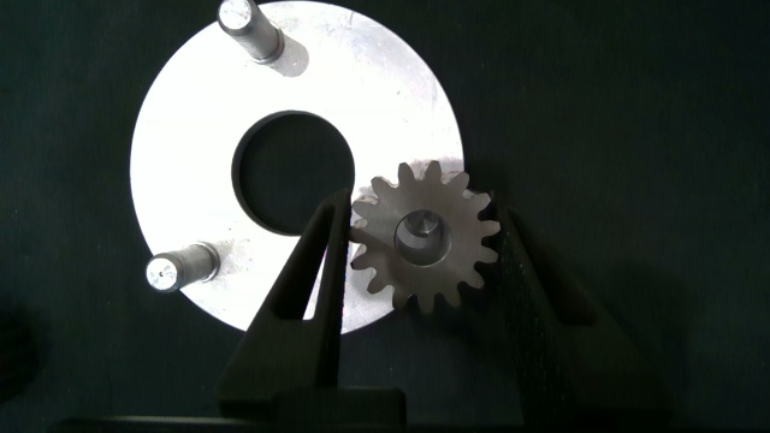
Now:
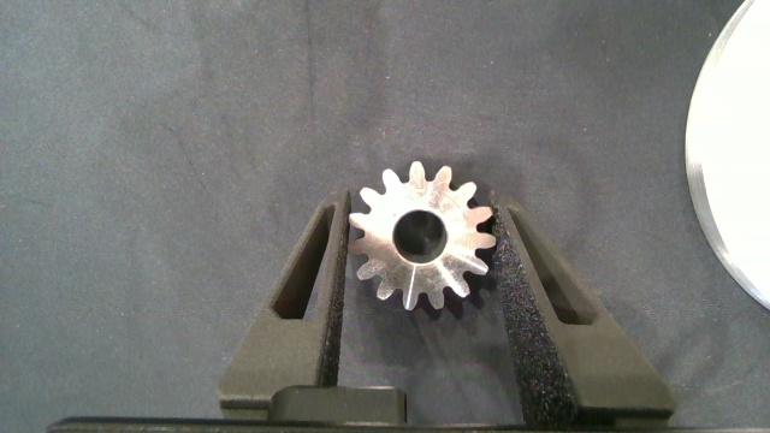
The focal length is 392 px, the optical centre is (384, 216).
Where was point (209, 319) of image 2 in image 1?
out of view
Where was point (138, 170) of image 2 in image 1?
out of view
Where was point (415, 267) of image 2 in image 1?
moved
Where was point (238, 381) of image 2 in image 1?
on the gripper
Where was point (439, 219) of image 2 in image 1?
moved
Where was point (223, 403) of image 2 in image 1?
on the gripper
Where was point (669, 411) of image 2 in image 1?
on the gripper
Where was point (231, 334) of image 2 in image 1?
out of view
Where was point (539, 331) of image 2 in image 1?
on the gripper
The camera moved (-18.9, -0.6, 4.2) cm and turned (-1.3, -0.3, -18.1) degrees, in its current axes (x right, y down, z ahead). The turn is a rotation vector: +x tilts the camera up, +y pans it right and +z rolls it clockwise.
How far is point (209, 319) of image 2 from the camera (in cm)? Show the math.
In image 1: out of view, so can't triangulate
Depth ~ 14.0 cm
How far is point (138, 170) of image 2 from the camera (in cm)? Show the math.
In image 1: out of view, so can't triangulate
Depth ~ 13.8 cm
